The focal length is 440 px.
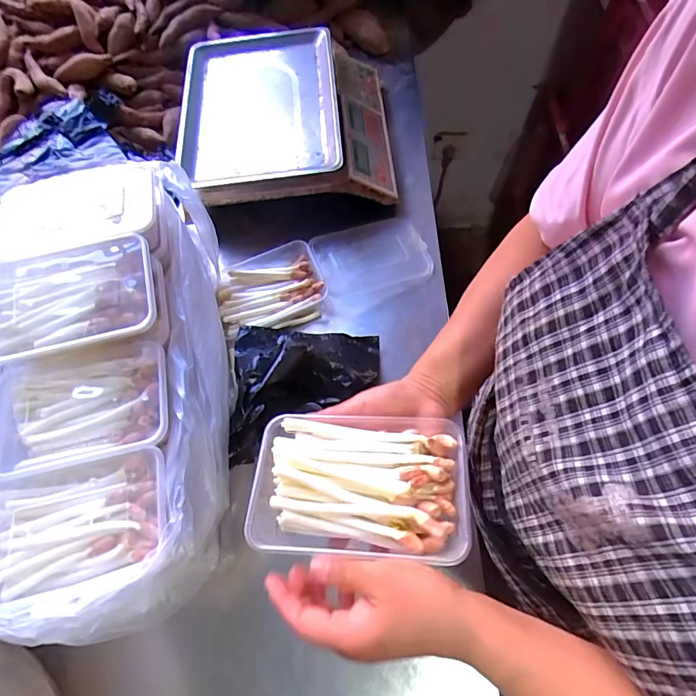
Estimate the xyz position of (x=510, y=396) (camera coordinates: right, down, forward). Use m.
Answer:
(0.116, 0.035, 0.311)

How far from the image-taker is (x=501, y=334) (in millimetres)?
335

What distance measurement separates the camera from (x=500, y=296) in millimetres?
402

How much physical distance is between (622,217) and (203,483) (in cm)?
42.0

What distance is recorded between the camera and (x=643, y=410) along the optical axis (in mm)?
231

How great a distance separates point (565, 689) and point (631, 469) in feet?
0.452

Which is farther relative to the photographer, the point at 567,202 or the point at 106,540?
the point at 106,540

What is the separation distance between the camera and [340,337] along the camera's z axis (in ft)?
1.978

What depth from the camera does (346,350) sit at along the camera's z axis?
580mm

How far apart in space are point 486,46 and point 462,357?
3.607 feet

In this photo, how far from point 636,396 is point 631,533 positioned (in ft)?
0.230

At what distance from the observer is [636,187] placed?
0.256m

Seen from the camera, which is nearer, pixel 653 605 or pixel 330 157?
pixel 653 605

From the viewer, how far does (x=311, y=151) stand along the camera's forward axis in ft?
2.126

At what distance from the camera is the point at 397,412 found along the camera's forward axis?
15.40 inches

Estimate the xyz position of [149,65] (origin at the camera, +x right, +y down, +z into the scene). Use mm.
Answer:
(-345, -491, 759)

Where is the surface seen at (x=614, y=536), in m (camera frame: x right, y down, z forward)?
(0.141, 0.100, 0.231)

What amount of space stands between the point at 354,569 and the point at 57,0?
0.955 metres

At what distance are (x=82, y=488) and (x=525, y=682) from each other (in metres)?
0.387

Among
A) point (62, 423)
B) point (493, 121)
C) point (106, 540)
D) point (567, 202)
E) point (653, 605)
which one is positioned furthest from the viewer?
point (493, 121)

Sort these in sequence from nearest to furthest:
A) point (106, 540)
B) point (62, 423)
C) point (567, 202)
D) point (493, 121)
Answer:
point (567, 202) → point (106, 540) → point (62, 423) → point (493, 121)

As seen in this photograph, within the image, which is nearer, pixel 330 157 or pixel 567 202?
pixel 567 202

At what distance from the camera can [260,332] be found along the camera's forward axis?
1.933 ft
